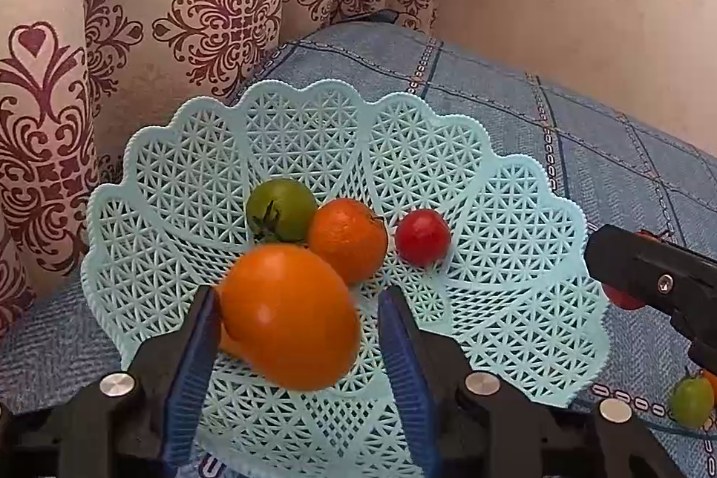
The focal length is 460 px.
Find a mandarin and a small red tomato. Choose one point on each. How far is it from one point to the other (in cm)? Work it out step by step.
Mandarin: at (347, 238), depth ≈ 19.4 cm
Small red tomato: at (421, 237), depth ≈ 21.9 cm
Difference in the image plane ≈ 4.0 cm
Depth difference = 21.9 - 19.4 = 2.5 cm
Total distance = √(difference in the image plane² + depth difference²) = √(4.0² + 2.5²) = 4.7 cm
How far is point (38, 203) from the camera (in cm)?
19.6
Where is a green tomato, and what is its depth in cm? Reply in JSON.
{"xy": [280, 208], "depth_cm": 21.2}
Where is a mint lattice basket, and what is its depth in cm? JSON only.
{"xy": [524, 292], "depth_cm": 19.5}
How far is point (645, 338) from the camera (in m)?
0.204
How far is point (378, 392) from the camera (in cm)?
17.4
